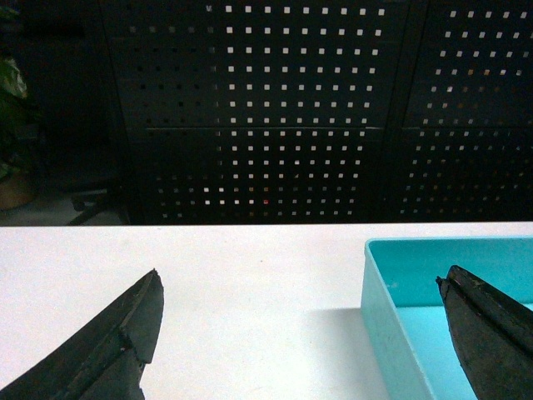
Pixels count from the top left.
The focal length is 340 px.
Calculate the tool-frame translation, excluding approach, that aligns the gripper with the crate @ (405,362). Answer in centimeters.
right by 9.4 cm and down by 16.6 cm

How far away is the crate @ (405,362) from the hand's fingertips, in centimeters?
21.0 cm

